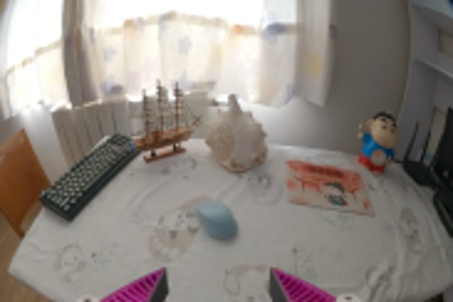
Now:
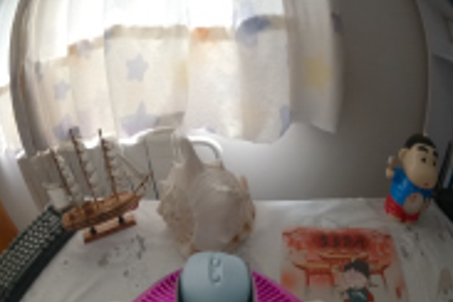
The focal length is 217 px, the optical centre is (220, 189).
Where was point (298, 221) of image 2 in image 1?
[295, 157]
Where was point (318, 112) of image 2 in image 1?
[312, 91]
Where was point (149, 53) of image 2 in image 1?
[194, 35]
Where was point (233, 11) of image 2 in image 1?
[262, 16]
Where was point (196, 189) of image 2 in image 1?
[238, 123]
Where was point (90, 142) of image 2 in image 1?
[136, 97]
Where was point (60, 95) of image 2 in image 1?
[107, 58]
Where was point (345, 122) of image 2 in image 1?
[332, 100]
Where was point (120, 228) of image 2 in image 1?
[174, 153]
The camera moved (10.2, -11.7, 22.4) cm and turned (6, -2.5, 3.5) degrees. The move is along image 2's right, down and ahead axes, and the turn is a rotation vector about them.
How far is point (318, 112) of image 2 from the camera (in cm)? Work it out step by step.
Match in image 1: (312, 91)
Lens distortion: too large to triangulate
Depth by eye ≈ 54.5 cm
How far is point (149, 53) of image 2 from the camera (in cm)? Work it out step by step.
Match in image 1: (194, 35)
Lens distortion: too large to triangulate
Depth by eye ≈ 50.4 cm
